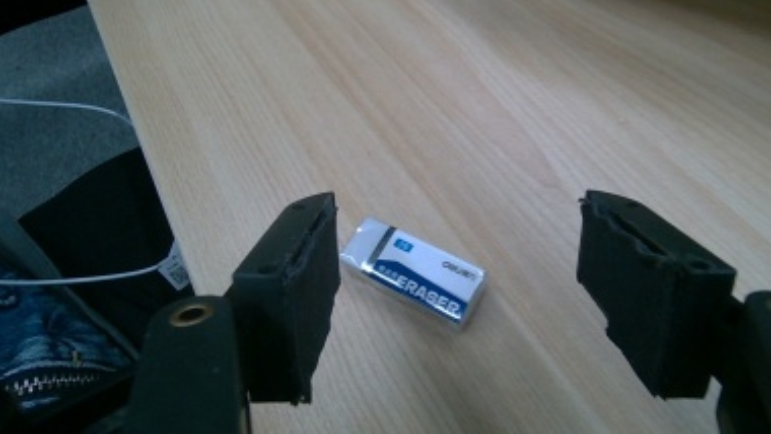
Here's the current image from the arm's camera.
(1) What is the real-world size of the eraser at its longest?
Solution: About 0.042 m, I think.
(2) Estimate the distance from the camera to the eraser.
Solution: Roughly 0.128 m.
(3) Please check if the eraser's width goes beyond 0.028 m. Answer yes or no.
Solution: no
